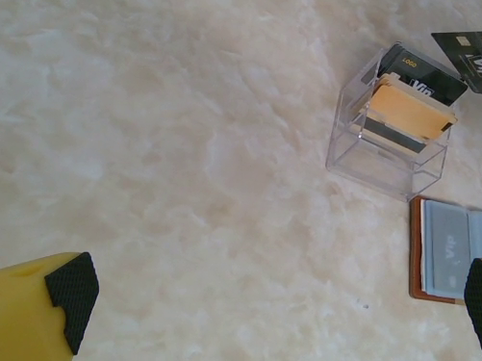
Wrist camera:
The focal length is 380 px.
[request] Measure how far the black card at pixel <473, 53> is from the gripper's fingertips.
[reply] 27.9 cm
